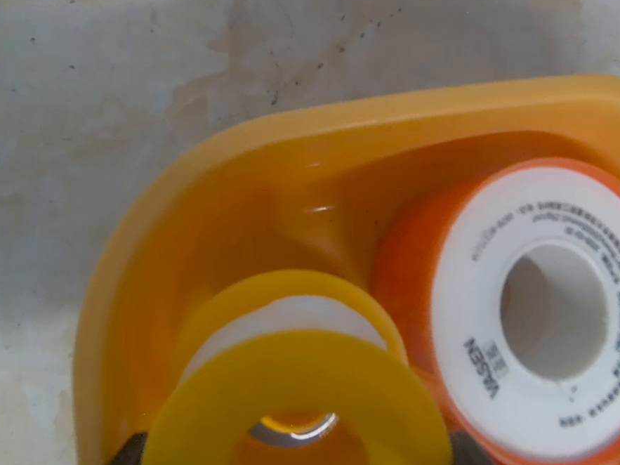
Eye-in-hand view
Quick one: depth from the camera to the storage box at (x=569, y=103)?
4.2 in.

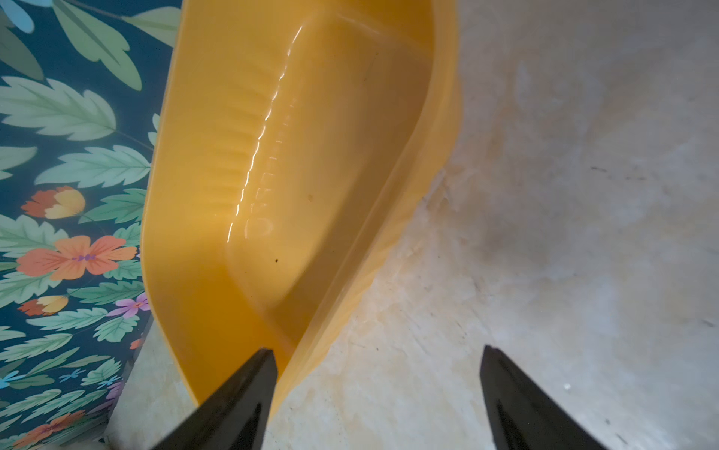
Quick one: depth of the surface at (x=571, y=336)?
4.4 in.

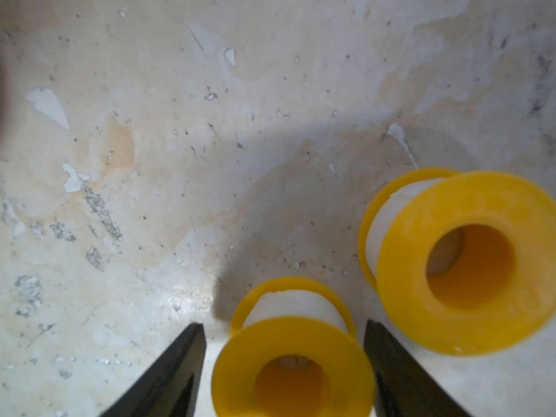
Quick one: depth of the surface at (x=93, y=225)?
4.0 in.

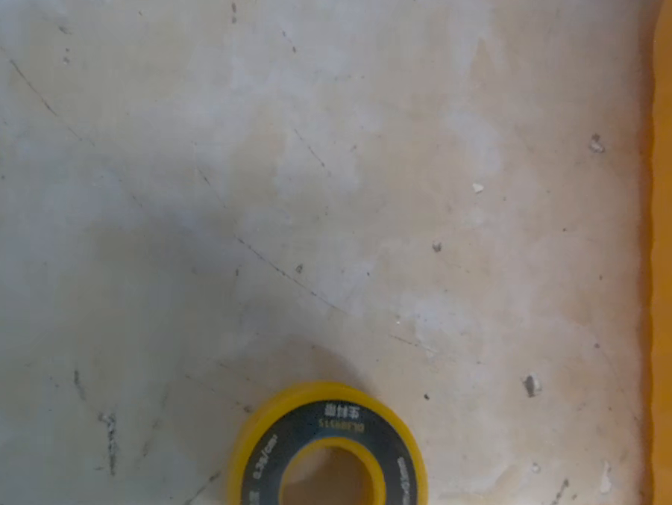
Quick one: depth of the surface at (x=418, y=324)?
6.2 in.

